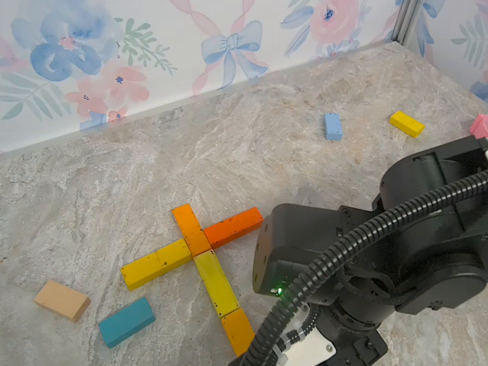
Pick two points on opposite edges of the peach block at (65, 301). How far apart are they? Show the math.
Physical size ~ 6.3 cm
Edge pixels: (40, 290), (84, 310)
Size in the image = sqrt((84 - 40)**2 + (310 - 290)**2) = 48 px
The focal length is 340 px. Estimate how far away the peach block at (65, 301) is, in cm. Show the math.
Depth = focal length * physical size / size in the image = 340 * 6.3 / 48 = 44.6 cm
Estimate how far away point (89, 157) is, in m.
0.580
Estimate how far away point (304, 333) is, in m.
0.309
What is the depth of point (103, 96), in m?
0.630
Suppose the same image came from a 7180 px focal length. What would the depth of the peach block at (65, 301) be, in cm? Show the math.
Depth = focal length * physical size / size in the image = 7180 * 6.3 / 48 = 942.4 cm
